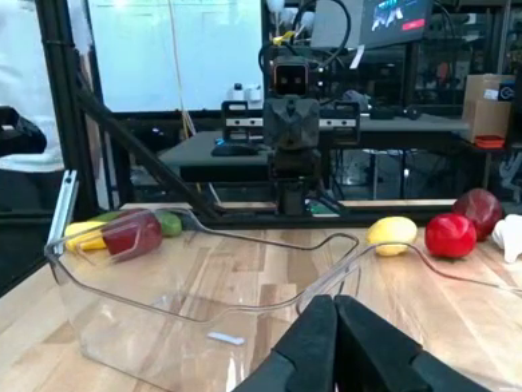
Give me the width of the fruit at (449, 232), please.
6.7 centimeters

need distance the yellow lemon at (86, 242) to the fruit at (449, 232)
52.9 centimeters

